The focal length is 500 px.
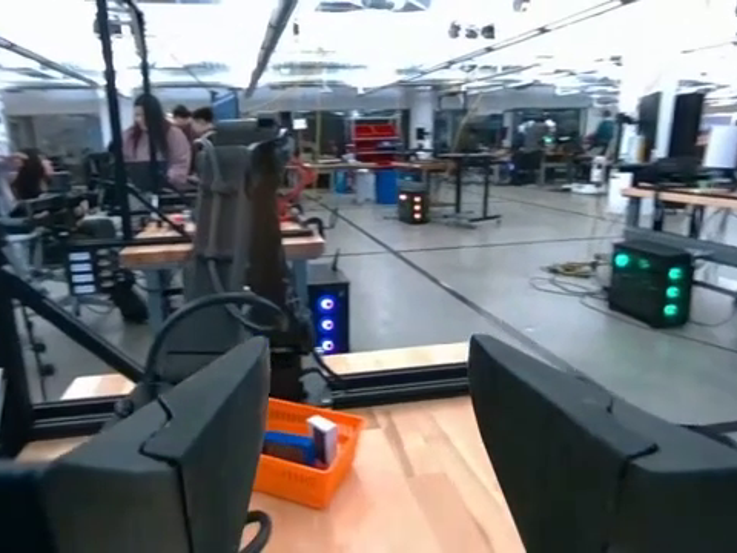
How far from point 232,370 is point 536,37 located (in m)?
6.432

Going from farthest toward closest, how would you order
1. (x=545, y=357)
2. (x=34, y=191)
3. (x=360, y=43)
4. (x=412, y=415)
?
(x=360, y=43)
(x=545, y=357)
(x=34, y=191)
(x=412, y=415)

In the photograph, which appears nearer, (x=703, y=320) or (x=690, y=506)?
(x=690, y=506)

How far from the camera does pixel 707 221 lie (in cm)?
376.9

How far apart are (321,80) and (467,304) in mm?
3168

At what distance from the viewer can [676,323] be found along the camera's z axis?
3327mm

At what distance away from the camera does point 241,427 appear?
0.081 meters

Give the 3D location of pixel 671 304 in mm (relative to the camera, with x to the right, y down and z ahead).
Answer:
(1894, 177, 3279)

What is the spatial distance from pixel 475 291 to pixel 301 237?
236.8 centimetres

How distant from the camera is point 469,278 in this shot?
14.319 feet

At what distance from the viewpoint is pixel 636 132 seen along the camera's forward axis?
153.48 inches

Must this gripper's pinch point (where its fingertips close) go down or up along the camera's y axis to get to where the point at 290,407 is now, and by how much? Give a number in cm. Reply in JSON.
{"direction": "down", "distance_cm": 14.8}

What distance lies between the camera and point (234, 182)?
1.454 ft

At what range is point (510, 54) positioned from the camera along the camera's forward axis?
5.744m

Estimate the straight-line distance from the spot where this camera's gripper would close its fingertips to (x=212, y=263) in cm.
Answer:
35.3

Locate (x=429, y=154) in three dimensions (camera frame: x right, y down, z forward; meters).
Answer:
(0.724, -1.487, 6.138)

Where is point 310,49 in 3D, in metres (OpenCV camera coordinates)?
(-0.625, -2.434, 5.292)

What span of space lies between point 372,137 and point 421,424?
558.2 centimetres

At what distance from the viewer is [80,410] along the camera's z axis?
26.49 inches

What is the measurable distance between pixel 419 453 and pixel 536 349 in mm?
2582

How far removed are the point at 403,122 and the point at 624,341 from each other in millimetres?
3860

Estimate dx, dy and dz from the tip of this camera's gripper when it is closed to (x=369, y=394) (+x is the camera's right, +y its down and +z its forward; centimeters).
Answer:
(-0.2, 15.3, 61.9)

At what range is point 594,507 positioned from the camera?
0.068 metres

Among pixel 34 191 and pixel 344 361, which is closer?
pixel 344 361

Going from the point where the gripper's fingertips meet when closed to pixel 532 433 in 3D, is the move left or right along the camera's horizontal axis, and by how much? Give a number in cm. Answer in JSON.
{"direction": "right", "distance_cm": 2.5}

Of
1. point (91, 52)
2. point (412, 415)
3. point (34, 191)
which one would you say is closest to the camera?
point (412, 415)
